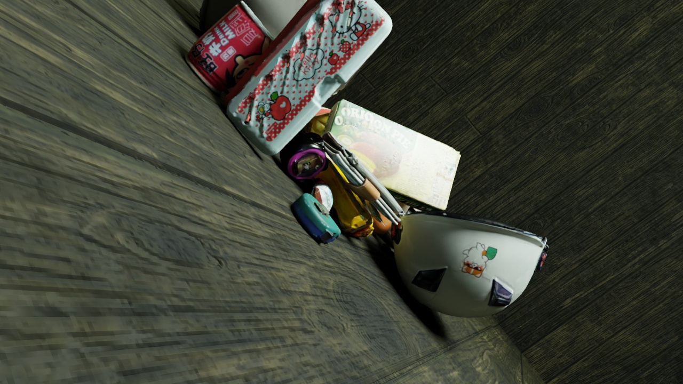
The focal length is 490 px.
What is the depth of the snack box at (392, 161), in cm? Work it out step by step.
Endpoints: (325, 129), (452, 185)
Physical size: about 24.0 cm
Size in the image = sqrt((452 - 325)^2 + (185 - 129)^2) = 139 px
Depth = focal length * physical size / size in the image = 490 * 24.0 / 139 = 84.6 cm
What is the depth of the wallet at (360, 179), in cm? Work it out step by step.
Endpoints: (321, 136), (401, 217)
Physical size: about 15.1 cm
Size in the image = sqrt((401 - 321)^2 + (217 - 136)^2) = 114 px
Depth = focal length * physical size / size in the image = 490 * 15.1 / 114 = 64.9 cm
